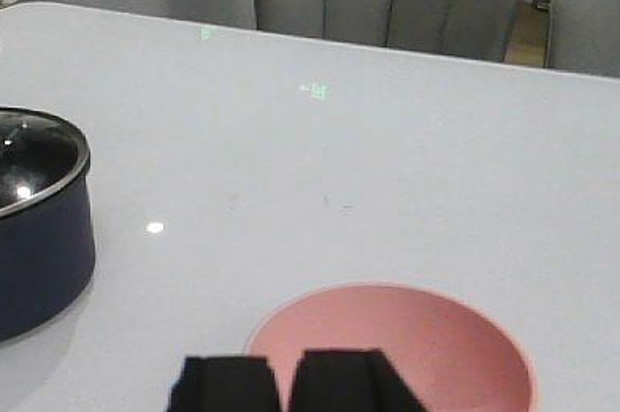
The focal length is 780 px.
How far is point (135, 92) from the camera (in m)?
0.846
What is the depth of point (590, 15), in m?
1.185
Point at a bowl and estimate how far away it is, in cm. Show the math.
Position in the image: (470, 374)
Endpoints: (265, 318), (534, 405)
Size in the image = √((534 - 265)² + (405 - 318)²) = 283 px
True size ≈ 13.3 cm
Depth = focal length × true size / size in the image = 780 × 13.3 / 283 = 36.7 cm
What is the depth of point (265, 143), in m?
0.727
